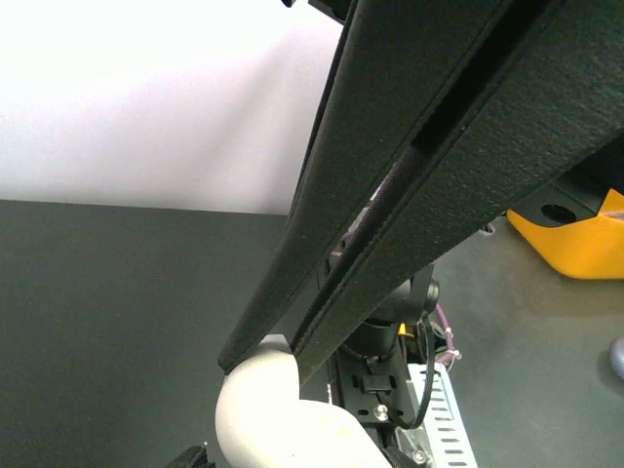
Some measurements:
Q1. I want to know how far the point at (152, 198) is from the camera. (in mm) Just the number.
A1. 712

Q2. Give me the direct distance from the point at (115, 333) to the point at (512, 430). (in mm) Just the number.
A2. 431

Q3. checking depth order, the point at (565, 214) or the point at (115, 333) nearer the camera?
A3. point at (565, 214)

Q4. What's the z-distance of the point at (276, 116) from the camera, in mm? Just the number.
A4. 646

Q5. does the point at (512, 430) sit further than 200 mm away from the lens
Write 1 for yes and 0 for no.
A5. 1

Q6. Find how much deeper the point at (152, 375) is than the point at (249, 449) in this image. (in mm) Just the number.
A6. 350

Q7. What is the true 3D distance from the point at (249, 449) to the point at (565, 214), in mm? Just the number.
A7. 92

